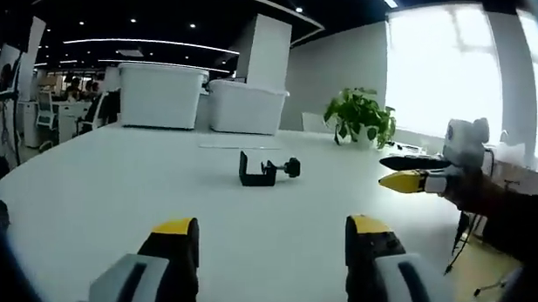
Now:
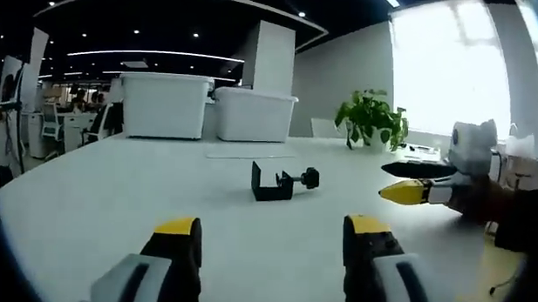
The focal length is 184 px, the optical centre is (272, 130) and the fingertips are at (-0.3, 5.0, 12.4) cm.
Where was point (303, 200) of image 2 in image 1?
[286, 187]
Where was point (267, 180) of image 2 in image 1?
[253, 168]
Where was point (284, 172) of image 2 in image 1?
[269, 161]
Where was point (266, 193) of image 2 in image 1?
[252, 180]
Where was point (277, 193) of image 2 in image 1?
[262, 180]
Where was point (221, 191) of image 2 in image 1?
[212, 179]
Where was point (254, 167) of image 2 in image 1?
[242, 156]
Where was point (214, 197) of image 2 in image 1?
[206, 185]
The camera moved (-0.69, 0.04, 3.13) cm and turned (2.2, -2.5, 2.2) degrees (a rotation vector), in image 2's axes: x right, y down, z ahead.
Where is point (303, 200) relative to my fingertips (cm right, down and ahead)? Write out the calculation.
Same point in image 1: (286, 187)
Lens distortion: small
With the camera's turn undone = (286, 187) rotated by (-2.2, 2.5, -2.2) degrees = (297, 194)
Disparity in x = 297 - 303 = -6 px, too small to triangulate
Depth ≈ 27.0 cm
Right of the camera ≈ 4.8 cm
Down from the camera ≈ 11.0 cm
From the fingertips = (right, down, depth) - fingertips = (4.8, 11.0, 27.0) - (-0.3, 5.0, 12.4) = (5.1, 6.0, 14.6) cm
Is that point where the fingertips would close? no
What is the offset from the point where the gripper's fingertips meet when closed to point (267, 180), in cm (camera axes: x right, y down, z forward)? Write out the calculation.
Same point in image 1: (253, 168)
Lens distortion: small
With the camera's turn undone = (253, 168) rotated by (-2.2, 2.5, -2.2) degrees = (263, 176)
Disparity in x = 263 - 267 = -4 px, too small to triangulate
Depth ≈ 35.6 cm
Right of the camera ≈ -1.0 cm
Down from the camera ≈ 10.0 cm
From the fingertips = (right, down, depth) - fingertips = (-1.0, 10.0, 35.6) - (-0.3, 5.0, 12.4) = (-0.7, 5.0, 23.2) cm
Is that point where the fingertips would close? no
